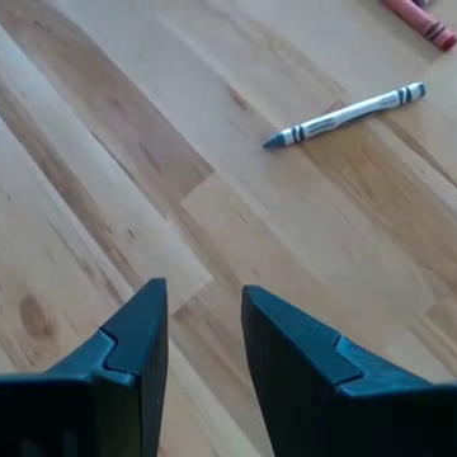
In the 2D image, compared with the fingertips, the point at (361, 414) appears lower.
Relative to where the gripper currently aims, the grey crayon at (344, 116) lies 8.6 centimeters right and 3.4 centimeters up.
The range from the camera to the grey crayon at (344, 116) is 23.5 centimeters.
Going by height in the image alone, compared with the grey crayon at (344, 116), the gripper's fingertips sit lower.
